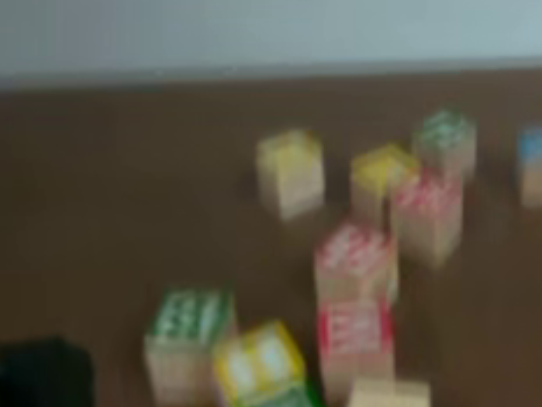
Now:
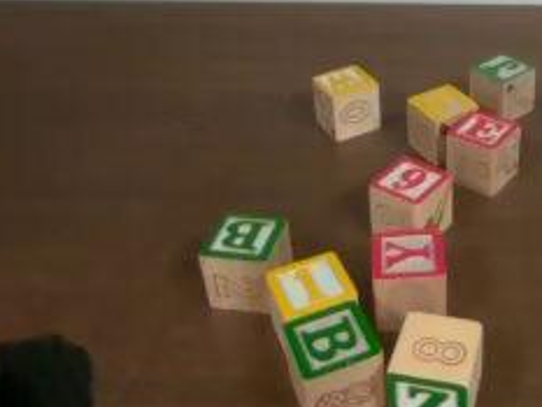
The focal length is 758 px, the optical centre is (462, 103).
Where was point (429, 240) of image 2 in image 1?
[374, 308]
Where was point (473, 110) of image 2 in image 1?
[415, 170]
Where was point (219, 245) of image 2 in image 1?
[164, 324]
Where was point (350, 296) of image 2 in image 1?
[297, 369]
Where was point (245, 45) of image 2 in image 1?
[185, 115]
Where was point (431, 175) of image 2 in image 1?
[375, 240]
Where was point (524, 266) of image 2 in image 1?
[471, 328]
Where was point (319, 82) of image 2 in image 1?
[262, 149]
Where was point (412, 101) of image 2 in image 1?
[355, 163]
